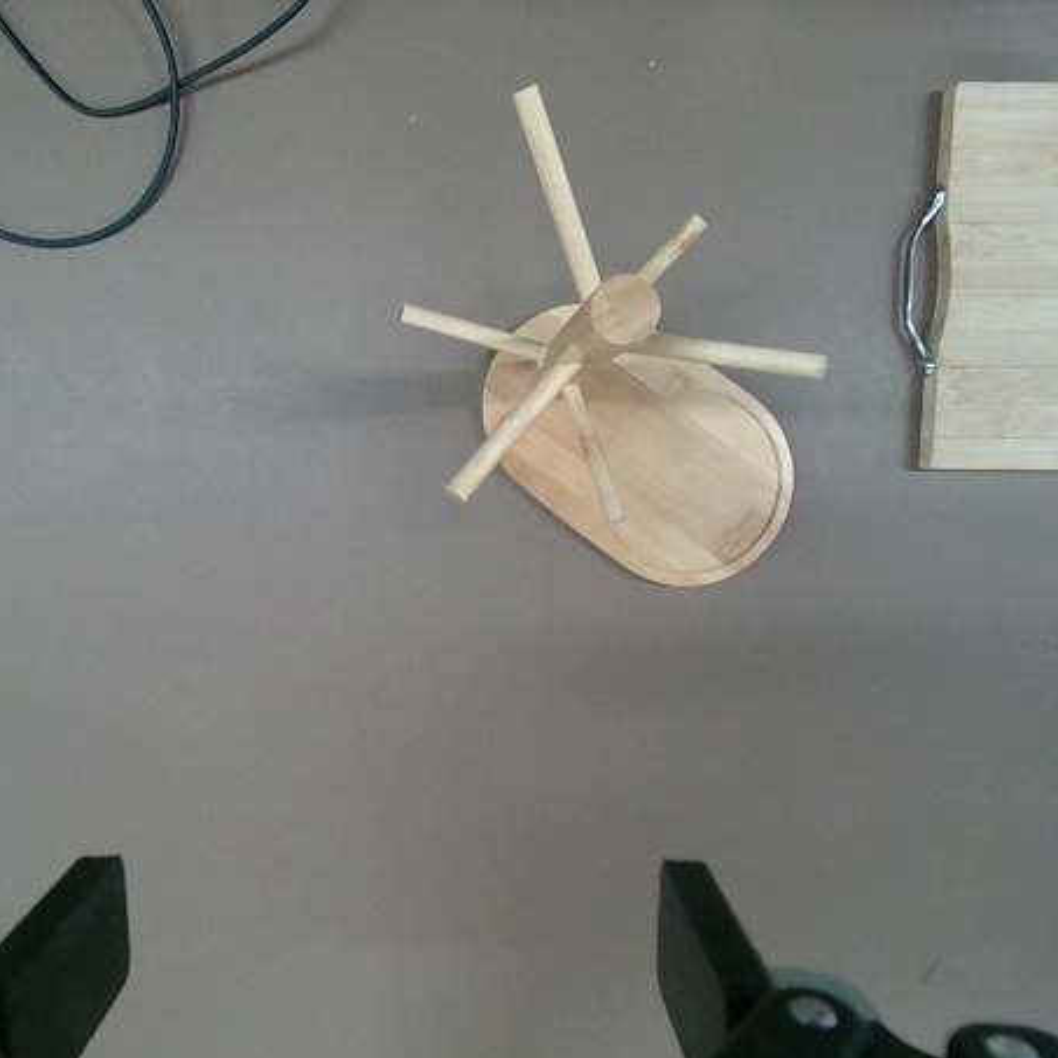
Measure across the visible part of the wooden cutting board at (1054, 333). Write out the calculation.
True span ≈ 23.6 cm
Edges: (1054, 85), (1054, 468)
Span in the image = 468 − 85 = 383 px
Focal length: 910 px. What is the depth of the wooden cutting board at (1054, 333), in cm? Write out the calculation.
Distance = focal length × true span ÷ span in the image = 910 × 23.6 ÷ 383 = 56.1 cm
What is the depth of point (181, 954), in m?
0.642
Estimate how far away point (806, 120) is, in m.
0.572
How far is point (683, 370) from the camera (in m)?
0.584
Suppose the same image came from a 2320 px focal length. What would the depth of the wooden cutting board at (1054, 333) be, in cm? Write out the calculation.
Distance = focal length × true span ÷ span in the image = 2320 × 23.6 ÷ 383 = 143.0 cm
